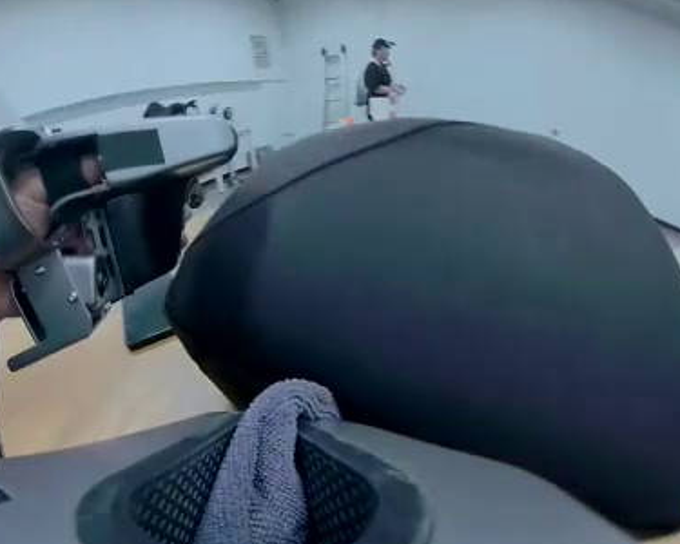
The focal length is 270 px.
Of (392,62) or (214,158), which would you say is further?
(392,62)

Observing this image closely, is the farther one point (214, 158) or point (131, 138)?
point (214, 158)

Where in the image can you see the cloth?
(252,503)

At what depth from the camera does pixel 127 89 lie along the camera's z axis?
83.97 inches

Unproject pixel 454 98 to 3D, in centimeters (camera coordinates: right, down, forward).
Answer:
(175.4, -244.7, 366.8)

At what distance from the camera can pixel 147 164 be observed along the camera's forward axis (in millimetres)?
113

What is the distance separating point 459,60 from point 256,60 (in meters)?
3.05

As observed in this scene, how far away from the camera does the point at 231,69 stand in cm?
333.2

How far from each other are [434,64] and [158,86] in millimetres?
3746

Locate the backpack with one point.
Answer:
[466, 289]

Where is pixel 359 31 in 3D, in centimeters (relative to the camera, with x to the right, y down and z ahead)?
(53.1, -371.9, 361.9)

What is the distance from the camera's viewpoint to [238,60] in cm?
338.3

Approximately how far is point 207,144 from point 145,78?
371.4cm

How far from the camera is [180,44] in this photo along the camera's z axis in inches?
98.54

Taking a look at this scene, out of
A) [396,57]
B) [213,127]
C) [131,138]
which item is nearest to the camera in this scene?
[131,138]

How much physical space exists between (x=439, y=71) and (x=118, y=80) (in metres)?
4.18

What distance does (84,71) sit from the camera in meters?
1.64

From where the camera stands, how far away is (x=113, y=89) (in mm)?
1988

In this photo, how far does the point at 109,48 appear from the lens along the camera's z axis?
1.77m
